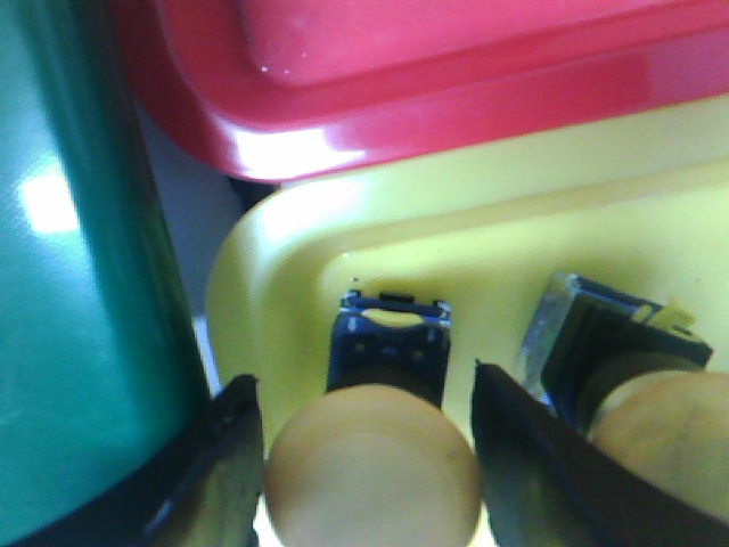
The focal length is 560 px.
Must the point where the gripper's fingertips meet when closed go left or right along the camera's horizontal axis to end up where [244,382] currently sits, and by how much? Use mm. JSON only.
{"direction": "left", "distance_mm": 25}

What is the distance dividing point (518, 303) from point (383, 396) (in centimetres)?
8.0

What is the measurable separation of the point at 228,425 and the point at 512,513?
4.8 centimetres

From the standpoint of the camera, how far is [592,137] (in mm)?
127

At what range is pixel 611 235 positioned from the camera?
160 mm

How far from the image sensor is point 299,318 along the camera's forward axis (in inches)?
6.36

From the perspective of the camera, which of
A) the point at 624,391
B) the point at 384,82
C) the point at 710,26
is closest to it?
the point at 624,391

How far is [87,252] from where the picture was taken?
0.332 feet

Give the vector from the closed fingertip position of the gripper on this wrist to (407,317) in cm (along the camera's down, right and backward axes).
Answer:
(-1.8, 0.8, -2.1)

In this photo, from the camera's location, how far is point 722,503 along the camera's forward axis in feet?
0.297

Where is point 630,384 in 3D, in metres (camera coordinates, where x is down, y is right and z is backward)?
(0.022, 0.047, -0.100)

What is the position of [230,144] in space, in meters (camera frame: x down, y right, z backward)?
(-0.028, -0.031, -0.134)

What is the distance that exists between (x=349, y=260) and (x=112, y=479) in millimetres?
84

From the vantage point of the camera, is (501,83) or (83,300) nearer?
(83,300)

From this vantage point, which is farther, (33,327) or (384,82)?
(384,82)

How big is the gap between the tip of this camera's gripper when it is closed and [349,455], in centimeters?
2.3

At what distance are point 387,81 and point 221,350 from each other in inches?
3.21

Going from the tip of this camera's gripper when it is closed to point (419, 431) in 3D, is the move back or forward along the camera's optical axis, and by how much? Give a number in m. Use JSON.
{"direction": "back", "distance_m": 0.021}

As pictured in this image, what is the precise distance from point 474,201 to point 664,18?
0.208ft

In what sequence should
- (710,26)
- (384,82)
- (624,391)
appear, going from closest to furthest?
(624,391) → (710,26) → (384,82)

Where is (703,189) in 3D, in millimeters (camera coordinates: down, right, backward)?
(-19, 93, -154)

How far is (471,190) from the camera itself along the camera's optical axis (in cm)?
13.2

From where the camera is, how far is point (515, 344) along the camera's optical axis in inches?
6.64

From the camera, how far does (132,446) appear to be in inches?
4.26

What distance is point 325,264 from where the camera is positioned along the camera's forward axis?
0.167 metres

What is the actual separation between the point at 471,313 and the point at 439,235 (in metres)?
0.026
